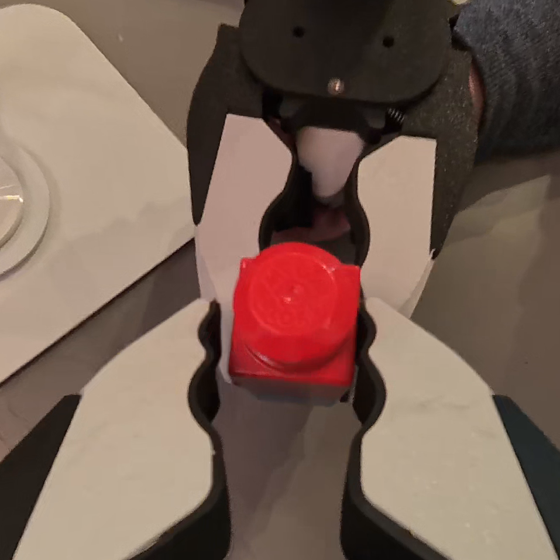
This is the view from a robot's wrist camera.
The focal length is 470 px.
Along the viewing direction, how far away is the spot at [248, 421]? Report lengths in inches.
9.8 inches.
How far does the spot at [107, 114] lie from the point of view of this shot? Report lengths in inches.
11.3 inches.
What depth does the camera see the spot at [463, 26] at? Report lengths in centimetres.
26.2 centimetres.
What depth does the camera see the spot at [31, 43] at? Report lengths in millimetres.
291 millimetres.
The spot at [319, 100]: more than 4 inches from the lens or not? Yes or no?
Yes.
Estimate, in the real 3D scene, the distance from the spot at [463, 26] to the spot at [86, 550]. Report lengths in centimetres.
28.7 centimetres.
